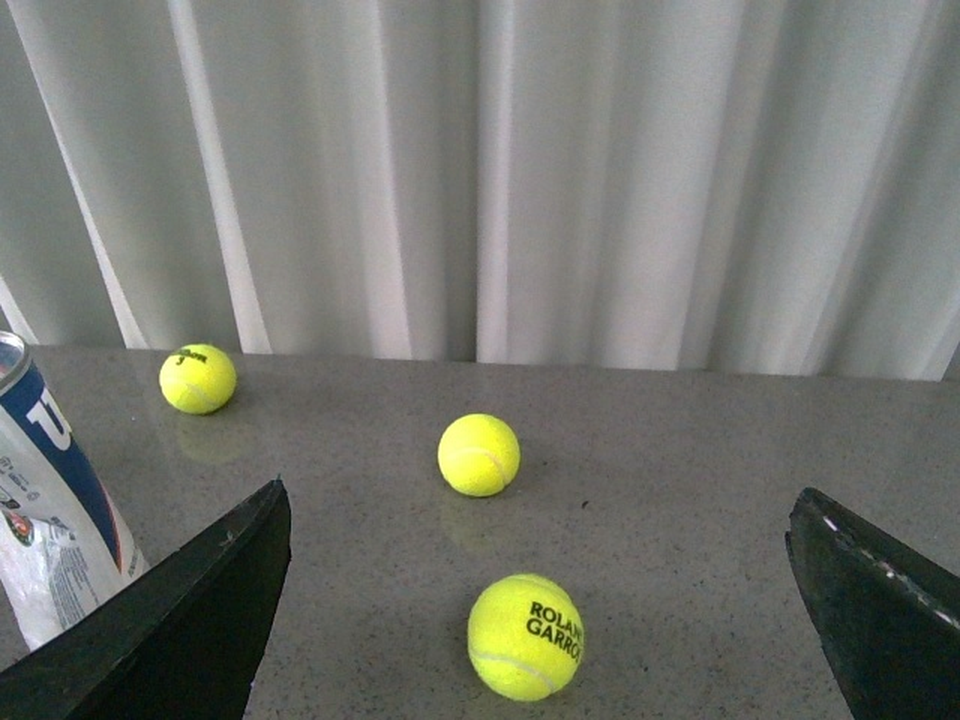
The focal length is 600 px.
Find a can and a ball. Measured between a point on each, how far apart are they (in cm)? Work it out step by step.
Can: at (71, 554), depth ≈ 28.7 cm
Ball: at (525, 629), depth ≈ 32.8 cm
Gap in the image plane ≈ 23.0 cm
Depth gap = 32.8 - 28.7 = 4.1 cm
Distance = √(gap in the image plane² + depth gap²) = √(23.0² + 4.1²) = 23.4 cm
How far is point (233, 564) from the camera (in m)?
0.081
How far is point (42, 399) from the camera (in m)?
0.255
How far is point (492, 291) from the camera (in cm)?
65.7
